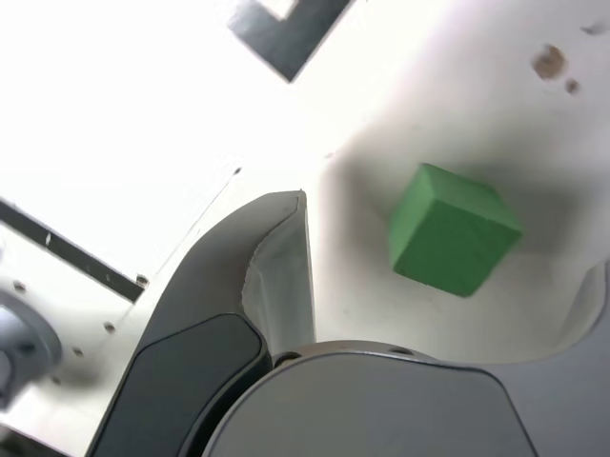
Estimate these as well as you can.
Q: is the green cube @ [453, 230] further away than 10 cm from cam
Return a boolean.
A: True
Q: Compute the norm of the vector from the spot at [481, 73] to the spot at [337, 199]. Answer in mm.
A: Just about 86 mm.
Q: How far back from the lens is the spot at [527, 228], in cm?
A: About 18.9 cm from the camera.
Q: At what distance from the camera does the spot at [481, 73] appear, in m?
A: The depth is 0.156 m.
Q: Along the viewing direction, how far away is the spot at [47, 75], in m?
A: The camera is 0.184 m from the spot at [47, 75].
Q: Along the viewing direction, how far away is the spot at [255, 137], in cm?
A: It's about 18.5 cm away.
